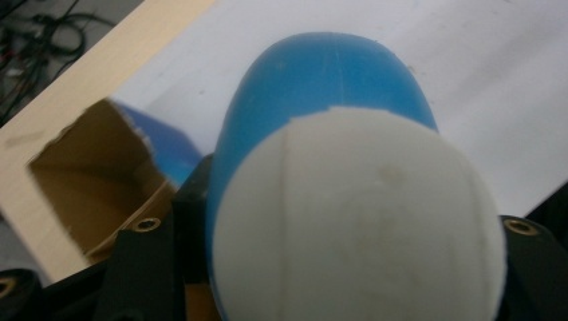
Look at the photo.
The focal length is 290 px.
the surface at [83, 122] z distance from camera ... 26.5 cm
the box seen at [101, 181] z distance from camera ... 33.8 cm
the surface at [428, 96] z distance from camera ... 39.1 cm
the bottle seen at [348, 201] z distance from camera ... 5.9 cm
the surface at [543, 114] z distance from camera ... 37.8 cm
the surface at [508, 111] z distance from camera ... 38.2 cm
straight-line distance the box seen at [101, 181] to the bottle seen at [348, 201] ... 36.0 cm
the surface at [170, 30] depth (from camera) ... 43.3 cm
